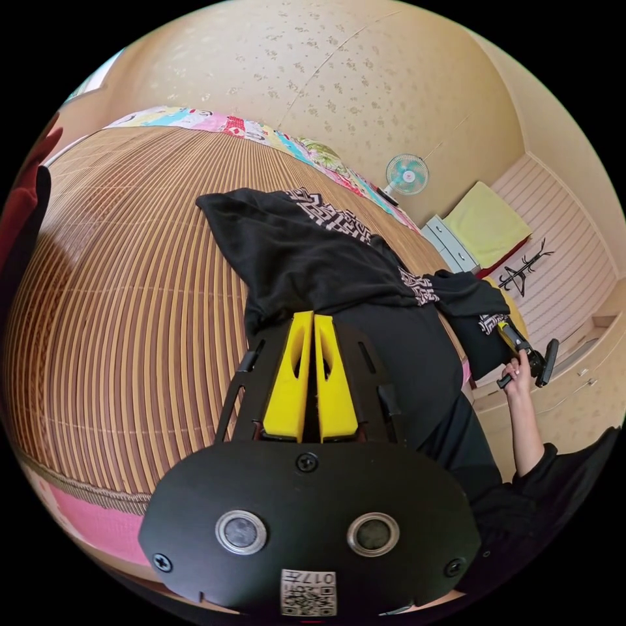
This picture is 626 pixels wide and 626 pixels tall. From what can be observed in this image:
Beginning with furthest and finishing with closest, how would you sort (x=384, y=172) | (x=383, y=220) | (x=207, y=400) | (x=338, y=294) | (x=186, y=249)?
1. (x=384, y=172)
2. (x=383, y=220)
3. (x=338, y=294)
4. (x=186, y=249)
5. (x=207, y=400)

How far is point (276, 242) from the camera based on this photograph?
0.226 m

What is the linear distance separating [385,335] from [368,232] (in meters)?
0.372

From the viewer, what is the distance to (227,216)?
201 millimetres

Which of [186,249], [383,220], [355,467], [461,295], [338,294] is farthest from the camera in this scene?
[383,220]

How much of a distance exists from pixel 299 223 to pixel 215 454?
12.29 inches

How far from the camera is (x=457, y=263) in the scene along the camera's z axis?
1.978m

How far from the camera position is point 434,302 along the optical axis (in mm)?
506

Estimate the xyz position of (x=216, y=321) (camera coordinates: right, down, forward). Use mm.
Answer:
(-92, 1, 152)

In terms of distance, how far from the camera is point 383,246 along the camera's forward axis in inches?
20.85

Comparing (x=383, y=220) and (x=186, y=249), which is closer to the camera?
(x=186, y=249)

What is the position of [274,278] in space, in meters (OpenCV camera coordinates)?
(-0.047, -0.047, 0.198)

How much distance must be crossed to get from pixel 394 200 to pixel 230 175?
5.808 feet

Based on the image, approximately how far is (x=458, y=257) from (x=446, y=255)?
18.3cm

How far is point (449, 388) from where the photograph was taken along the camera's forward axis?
31.6 centimetres

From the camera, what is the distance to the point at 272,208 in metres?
0.273

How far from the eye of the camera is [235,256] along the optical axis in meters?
0.188

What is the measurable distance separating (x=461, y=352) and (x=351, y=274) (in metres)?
0.484

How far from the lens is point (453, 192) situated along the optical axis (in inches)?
71.76

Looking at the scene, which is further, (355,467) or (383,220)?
(383,220)

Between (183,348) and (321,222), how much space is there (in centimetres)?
32.8

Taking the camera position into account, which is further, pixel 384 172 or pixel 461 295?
pixel 384 172

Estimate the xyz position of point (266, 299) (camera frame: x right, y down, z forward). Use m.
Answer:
(-0.051, -0.021, 0.178)
